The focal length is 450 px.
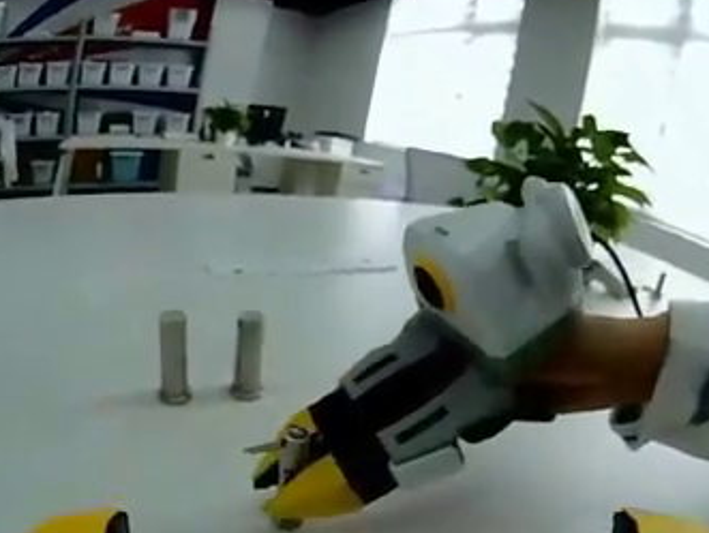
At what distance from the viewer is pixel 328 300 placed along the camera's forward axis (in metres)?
0.536

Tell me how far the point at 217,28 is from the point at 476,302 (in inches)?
226.31

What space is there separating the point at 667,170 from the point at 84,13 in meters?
5.902

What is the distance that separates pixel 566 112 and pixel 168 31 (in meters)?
4.267

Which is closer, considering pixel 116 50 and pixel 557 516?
pixel 557 516

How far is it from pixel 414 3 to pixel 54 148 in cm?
402.3

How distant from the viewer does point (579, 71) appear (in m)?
2.439

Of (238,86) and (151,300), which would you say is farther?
(238,86)

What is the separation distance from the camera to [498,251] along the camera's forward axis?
0.577 feet

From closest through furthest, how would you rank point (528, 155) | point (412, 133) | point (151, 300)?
point (151, 300) < point (528, 155) < point (412, 133)

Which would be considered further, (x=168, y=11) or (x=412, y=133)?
(x=168, y=11)

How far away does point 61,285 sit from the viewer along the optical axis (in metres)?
0.444

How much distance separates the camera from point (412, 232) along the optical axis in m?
0.204

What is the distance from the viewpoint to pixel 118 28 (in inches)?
163.35

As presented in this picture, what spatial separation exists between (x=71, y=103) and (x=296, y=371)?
5.103 meters

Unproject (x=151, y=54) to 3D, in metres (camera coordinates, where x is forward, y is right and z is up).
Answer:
(4.462, -2.323, 2.508)

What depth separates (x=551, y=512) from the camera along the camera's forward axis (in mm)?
242

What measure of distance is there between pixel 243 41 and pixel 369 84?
6.088ft

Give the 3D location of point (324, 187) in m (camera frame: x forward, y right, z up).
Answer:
(3.559, -0.236, 0.631)

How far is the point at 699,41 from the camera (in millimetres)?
1775

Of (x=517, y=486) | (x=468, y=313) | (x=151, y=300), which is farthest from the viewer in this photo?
(x=151, y=300)

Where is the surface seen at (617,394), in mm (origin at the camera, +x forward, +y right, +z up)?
(195, 134, -62)

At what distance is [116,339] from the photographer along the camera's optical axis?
1.181 ft
